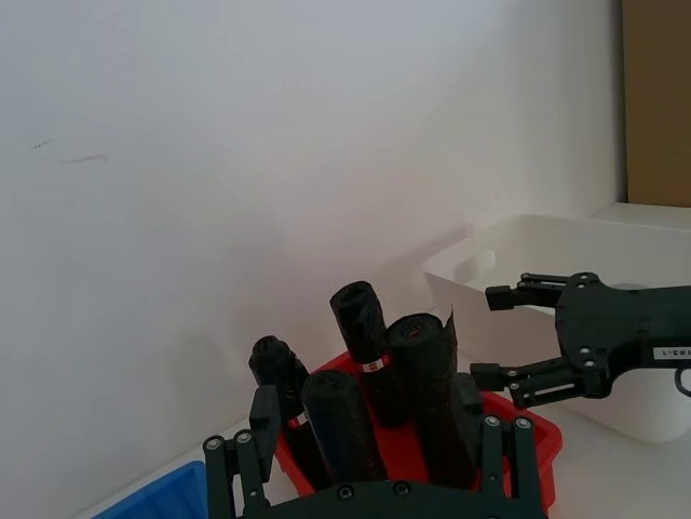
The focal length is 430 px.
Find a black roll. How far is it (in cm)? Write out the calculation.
Location: (332, 395)
Endpoints: (316, 437), (369, 419)
Apparent size = √((369 - 316)² + (437 - 419)²) = 56 px
Physical size ≈ 3.8 cm
Distance = focal length × physical size / apparent size = 430 × 3.8 / 56 = 29.2 cm
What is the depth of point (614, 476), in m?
0.338
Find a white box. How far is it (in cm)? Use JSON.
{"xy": [629, 256], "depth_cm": 48.7}
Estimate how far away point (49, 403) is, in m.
0.436
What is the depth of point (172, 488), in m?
0.379
